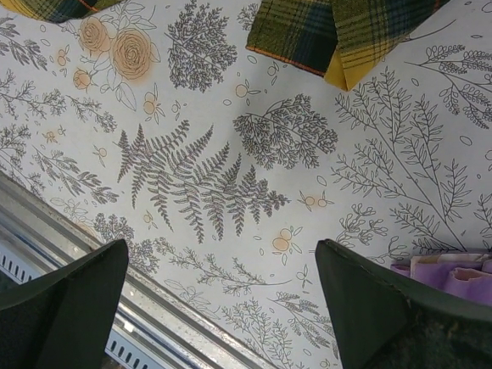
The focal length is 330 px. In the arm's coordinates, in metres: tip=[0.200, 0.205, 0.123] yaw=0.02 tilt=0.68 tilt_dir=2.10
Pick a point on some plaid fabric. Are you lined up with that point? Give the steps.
Plaid fabric: pixel (334, 35)
Going straight down, the gripper lands at: (280, 183)
Offset right in the image ≈ 0.032 m
Offset up in the image ≈ 0.099 m
Image right, in the arm's axes = (cos(yaw), sin(yaw)) = (cos(0.02), sin(0.02)) = (1.000, 0.020)
Image up, in the arm's axes = (-sin(yaw), cos(yaw)) = (-0.020, 1.000)
Move = offset right × image right + offset up × image up = 0.032 × (1.000, 0.020) + 0.099 × (-0.020, 1.000) = (0.030, 0.100) m
New position = tip + move = (0.200, 0.205) + (0.030, 0.100) = (0.230, 0.305) m
Distance to move = √(0.030² + 0.100²) = 0.104 m
Lined up (within 0.02 m)? 0.104 ≥ 0.02, so no
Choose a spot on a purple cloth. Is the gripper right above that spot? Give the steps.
Purple cloth: pixel (462, 274)
Going straight down, the gripper lands at: (280, 183)
Offset right in the image ≈ 0.121 m
Offset up in the image ≈ -0.043 m
Image right, in the arm's axes = (cos(yaw), sin(yaw)) = (cos(0.02), sin(0.02)) = (1.000, 0.020)
Image up, in the arm's axes = (-sin(yaw), cos(yaw)) = (-0.020, 1.000)
Move = offset right × image right + offset up × image up = 0.121 × (1.000, 0.020) + (-0.043) × (-0.020, 1.000) = (0.122, -0.041) m
New position = tip + move = (0.200, 0.205) + (0.122, -0.041) = (0.322, 0.164) m
Distance to move = √(0.122² + (-0.041)²) = 0.129 m
Lined up (within 0.02 m)? 0.129 ≥ 0.02, so no
